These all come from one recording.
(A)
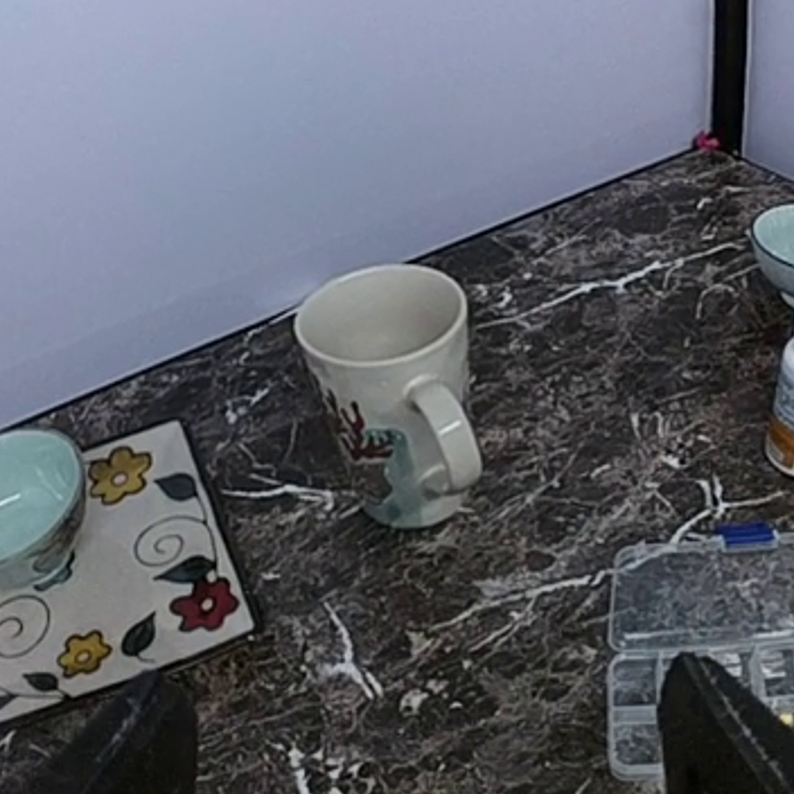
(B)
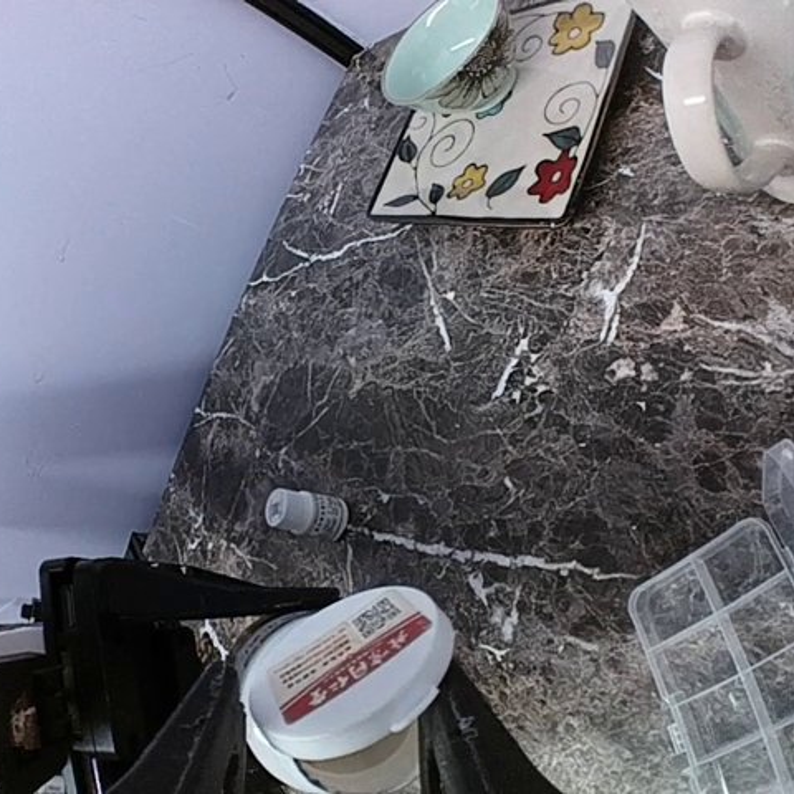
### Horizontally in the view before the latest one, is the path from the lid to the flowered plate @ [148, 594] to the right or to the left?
left

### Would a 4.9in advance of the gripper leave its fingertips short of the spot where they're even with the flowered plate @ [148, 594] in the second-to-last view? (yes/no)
Yes.

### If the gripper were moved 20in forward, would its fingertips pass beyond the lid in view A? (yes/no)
Yes.

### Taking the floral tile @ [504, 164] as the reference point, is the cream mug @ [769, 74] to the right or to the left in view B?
right

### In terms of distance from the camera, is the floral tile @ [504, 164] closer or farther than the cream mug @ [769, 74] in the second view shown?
farther

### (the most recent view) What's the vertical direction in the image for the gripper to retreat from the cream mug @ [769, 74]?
down

